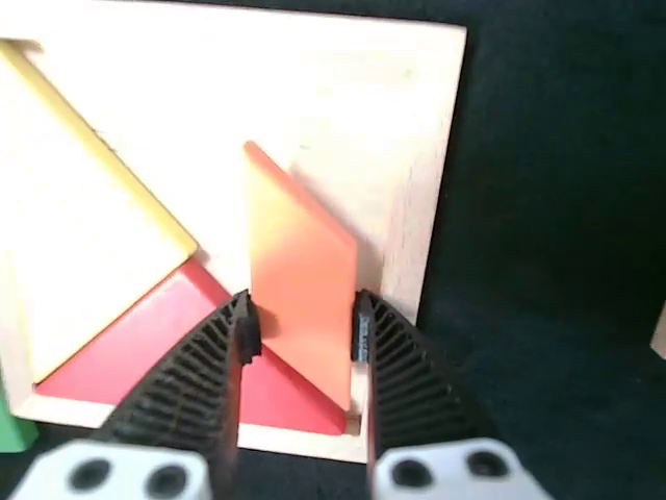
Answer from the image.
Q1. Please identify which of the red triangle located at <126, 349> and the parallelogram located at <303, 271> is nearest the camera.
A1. the parallelogram

